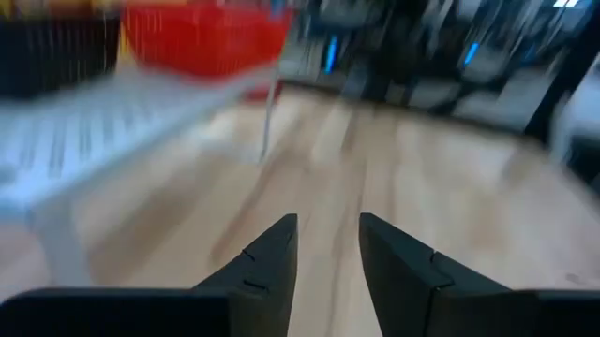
Does the spot at pixel (517, 199) lie beyond 80 centimeters of the camera?
No.
what depth is the spot at pixel (284, 248) at
About 7.6 centimeters.
is the spot at pixel (161, 131) further away than 10 centimeters from cam
Yes.
Estimate how far from the lens the rack at pixel (112, 112) is.
About 19.4 centimeters.
Camera distance of the spot at pixel (168, 28)?
About 24.6 centimeters.
